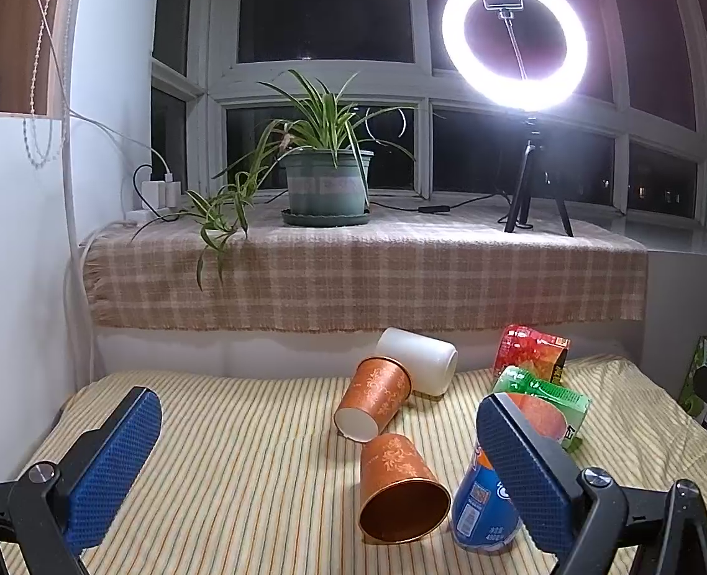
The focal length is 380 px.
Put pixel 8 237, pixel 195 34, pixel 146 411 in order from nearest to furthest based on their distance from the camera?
pixel 146 411, pixel 8 237, pixel 195 34

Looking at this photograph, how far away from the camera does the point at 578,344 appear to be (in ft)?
1.876

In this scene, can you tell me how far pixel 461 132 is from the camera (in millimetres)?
1196

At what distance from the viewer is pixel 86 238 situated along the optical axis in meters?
0.489

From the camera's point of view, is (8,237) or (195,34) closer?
(8,237)

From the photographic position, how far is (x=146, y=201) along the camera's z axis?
0.613 metres

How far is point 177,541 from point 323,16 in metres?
1.366

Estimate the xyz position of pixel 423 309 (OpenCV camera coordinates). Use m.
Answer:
(0.097, 0.030, 0.525)

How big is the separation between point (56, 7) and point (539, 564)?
87.7cm

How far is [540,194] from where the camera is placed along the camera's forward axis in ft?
4.252

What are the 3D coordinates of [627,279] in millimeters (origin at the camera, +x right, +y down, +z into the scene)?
(476, -13, 537)

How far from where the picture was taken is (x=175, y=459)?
1.116 ft

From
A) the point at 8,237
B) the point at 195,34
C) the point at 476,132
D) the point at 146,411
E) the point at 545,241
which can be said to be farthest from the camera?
the point at 476,132

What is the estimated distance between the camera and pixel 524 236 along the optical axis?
541 millimetres

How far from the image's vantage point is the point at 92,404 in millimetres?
409

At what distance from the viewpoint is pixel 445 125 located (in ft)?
3.880

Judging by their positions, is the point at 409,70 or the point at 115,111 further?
the point at 409,70

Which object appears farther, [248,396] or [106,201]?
[106,201]

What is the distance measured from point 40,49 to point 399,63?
104.0 cm

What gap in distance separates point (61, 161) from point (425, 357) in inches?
22.80

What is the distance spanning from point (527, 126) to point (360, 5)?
864mm

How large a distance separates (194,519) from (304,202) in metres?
0.462

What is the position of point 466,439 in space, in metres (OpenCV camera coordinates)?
(0.129, 0.169, 0.394)
